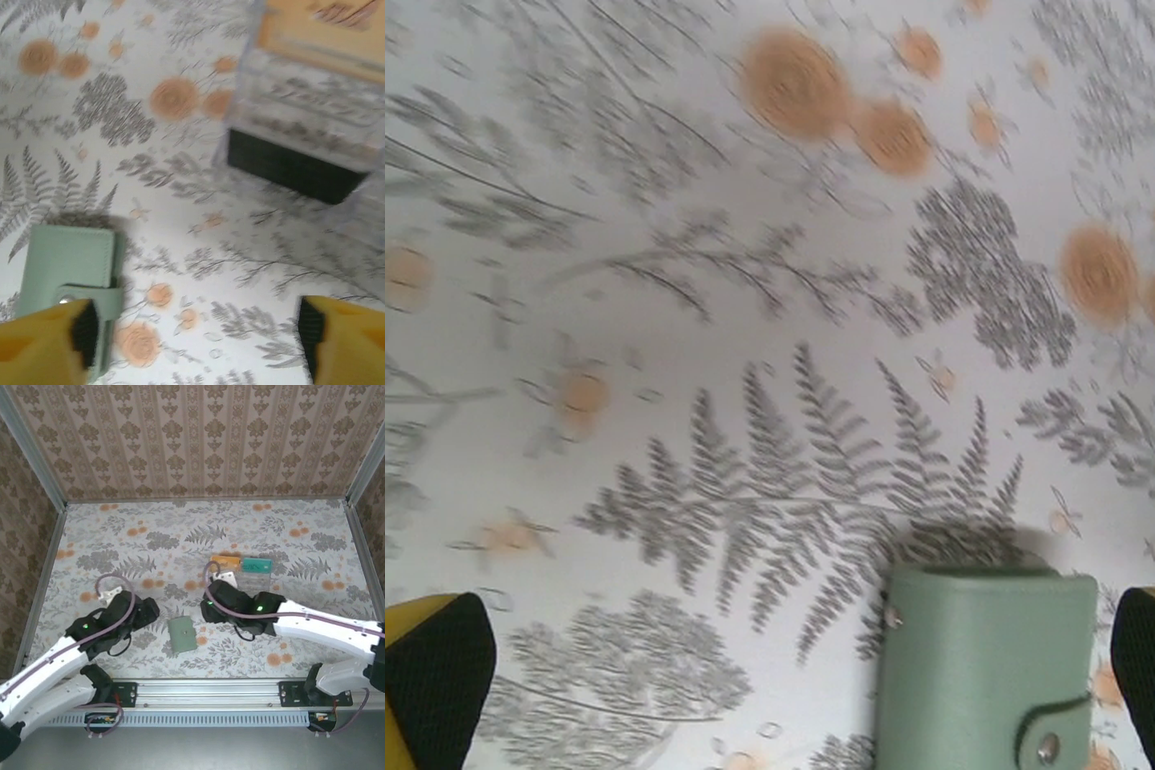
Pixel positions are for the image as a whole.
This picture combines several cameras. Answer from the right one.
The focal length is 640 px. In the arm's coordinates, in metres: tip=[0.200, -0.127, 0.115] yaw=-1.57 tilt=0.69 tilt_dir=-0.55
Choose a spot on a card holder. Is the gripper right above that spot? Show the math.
Card holder: at (988, 672)
Going straight down, the gripper lands at: (659, 546)
Error right in the picture: about 0.097 m
Error up in the picture: about -0.042 m
Picture right, in the arm's axes = (cos(yaw), sin(yaw)) = (cos(-1.57), sin(-1.57)) = (0.001, -1.000)
Picture up, in the arm's axes = (-sin(yaw), cos(yaw)) = (1.000, 0.001)
Move = error right * picture right + error up * picture up = 0.097 * (0.001, -1.000) + (-0.042) * (1.000, 0.001) = (-0.042, -0.097) m
New position = tip + move = (0.200, -0.127) + (-0.042, -0.097) = (0.158, -0.224) m
Distance to move = sqrt((-0.042)^2 + (-0.097)^2) = 0.106 m
Lined up (within 0.02 m)? 0.106 >= 0.02, so no
